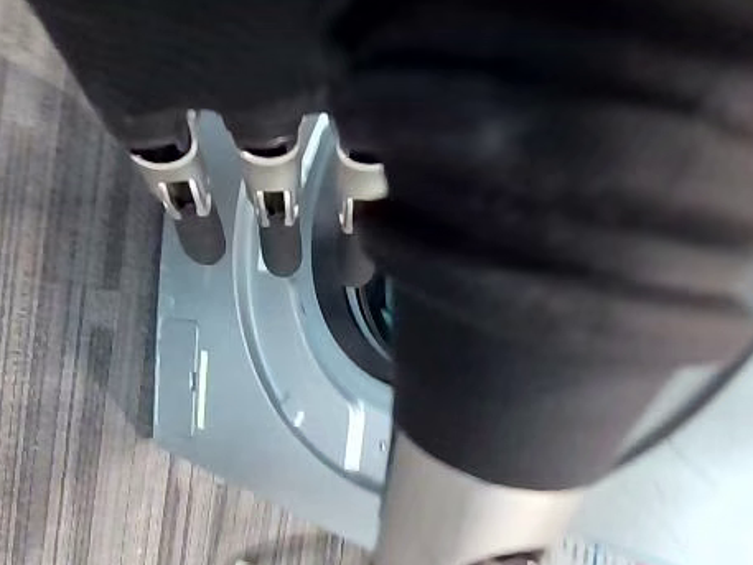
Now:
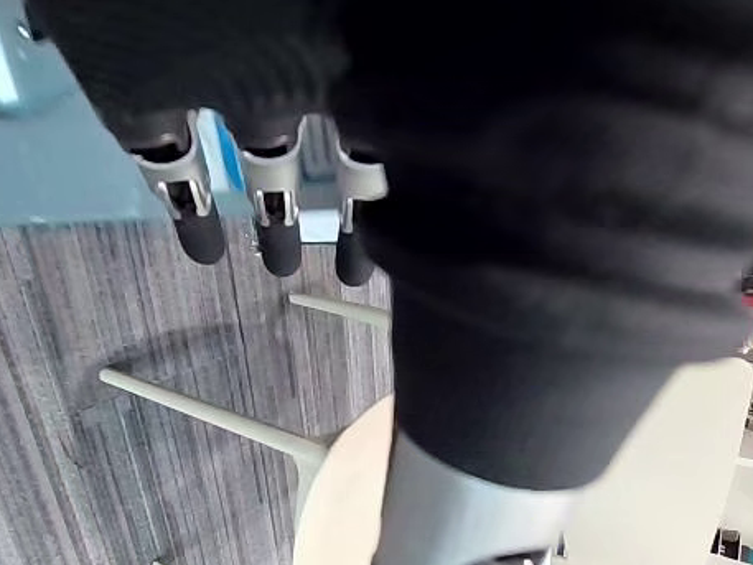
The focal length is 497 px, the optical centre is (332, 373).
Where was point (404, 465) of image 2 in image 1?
on the gripper
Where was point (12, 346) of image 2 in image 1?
[190, 532]
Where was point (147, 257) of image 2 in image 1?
hidden
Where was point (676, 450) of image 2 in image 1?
out of view
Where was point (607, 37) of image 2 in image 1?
on the gripper
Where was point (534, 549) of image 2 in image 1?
on the gripper
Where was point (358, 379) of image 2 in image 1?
out of view
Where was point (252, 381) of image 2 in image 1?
out of view
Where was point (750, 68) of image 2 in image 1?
on the gripper
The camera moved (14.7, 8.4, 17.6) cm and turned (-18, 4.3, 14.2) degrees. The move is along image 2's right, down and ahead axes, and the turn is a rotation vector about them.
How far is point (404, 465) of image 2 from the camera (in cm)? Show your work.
Match in image 1: it moves with the camera, so can't triangulate
Depth ≈ 6.7 cm
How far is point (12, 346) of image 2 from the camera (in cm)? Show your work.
Match in image 1: (190, 532)
Lens distortion: small
Without the rotation = (190, 532) rotated by (18, -4.3, -14.2) degrees = (182, 407)
Disparity in x = 182 - 12 = 170 px
Pixels from centre = 182 - 332 = -150 px
Depth = (focal length * move right - pixels from centre * move ahead) / disparity = (497 * 14.7 - (-150) * 17.6) / 170 = (7305.9 - (-2640)) / 170 = 9945.9 / 170 = 58.5 cm
